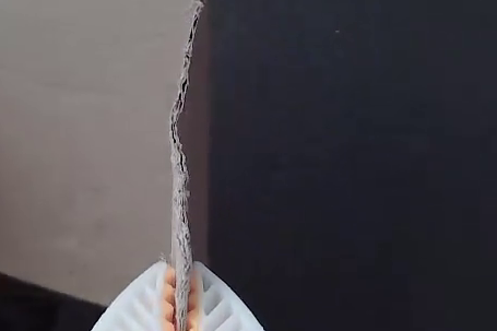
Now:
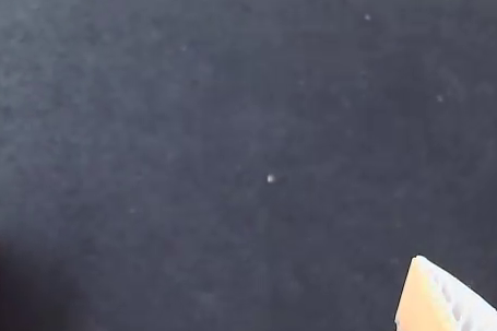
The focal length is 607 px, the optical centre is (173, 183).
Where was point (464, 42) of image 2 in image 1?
out of view
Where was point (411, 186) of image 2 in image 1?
out of view
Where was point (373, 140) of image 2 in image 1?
out of view
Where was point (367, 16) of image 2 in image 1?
out of view
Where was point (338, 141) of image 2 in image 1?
out of view
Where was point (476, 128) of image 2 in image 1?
out of view
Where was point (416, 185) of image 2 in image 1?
out of view
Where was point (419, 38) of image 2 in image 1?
out of view
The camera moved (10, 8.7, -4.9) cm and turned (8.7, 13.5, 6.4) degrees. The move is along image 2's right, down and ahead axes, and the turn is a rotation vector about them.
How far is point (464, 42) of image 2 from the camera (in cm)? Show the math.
Same point in image 1: out of view, so can't triangulate
Depth: about 33.8 cm
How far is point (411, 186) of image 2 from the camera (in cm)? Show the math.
Same point in image 1: out of view, so can't triangulate
Depth: about 31.0 cm
